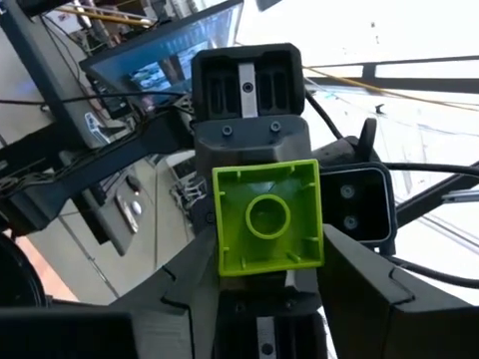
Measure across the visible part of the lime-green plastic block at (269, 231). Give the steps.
Physical span ≈ 3.1 cm
Opposite edges: (265, 164), (272, 270)
Span in pixels = √((272 − 265)² + (270 − 164)²) = 106 px
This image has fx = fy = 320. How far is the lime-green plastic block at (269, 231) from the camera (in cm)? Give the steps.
Depth = focal length × physical span ÷ span in pixels = 320 × 3.1 ÷ 106 = 9.4 cm
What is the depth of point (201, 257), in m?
0.080
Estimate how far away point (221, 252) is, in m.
0.093
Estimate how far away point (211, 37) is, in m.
0.906
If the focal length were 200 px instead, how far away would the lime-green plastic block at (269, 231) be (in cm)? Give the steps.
Depth = focal length × physical span ÷ span in pixels = 200 × 3.1 ÷ 106 = 5.8 cm
